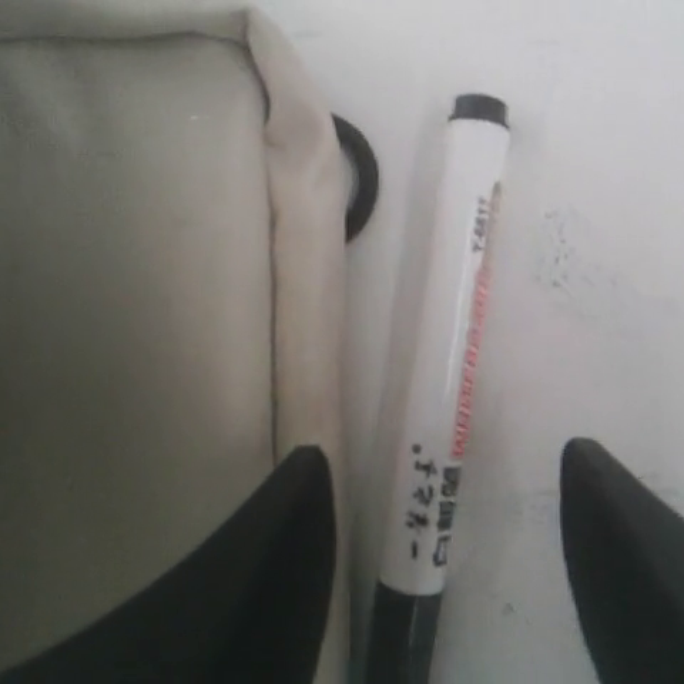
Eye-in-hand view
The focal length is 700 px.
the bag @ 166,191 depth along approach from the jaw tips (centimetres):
4.5
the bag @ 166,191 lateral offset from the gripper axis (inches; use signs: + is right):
-2.2
